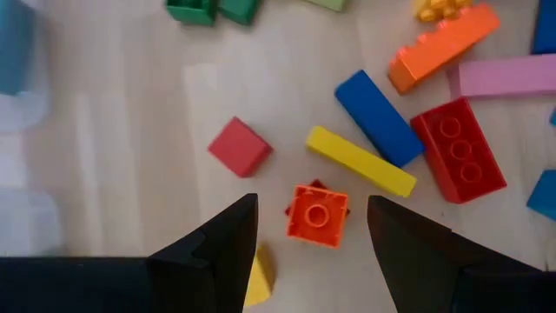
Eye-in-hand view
Please work out how wide the small orange brick at pixel (317,216) is. -> Close to 1.2 inches.
In this image, is the blue bar at pixel (377,116) narrower than 2 inches? True or false? -> True.
To pick up the yellow bar at pixel (360,161), how wide is it across? -> Close to 0.6 inches.
Next: overall length of the blue bar at pixel (377,116). -> Around 2.8 inches long.
Guess the length of the red studded brick at pixel (459,149). -> close to 2.5 inches
How far away from the viewer does the yellow bar at pixel (360,161) sit? -> 7.3 inches from the camera.
Along whichever side is longest, how long is the yellow bar at pixel (360,161)? -> 3.0 inches, roughly.
depth of the red studded brick at pixel (459,149) -> Somewhere near 7.3 inches.
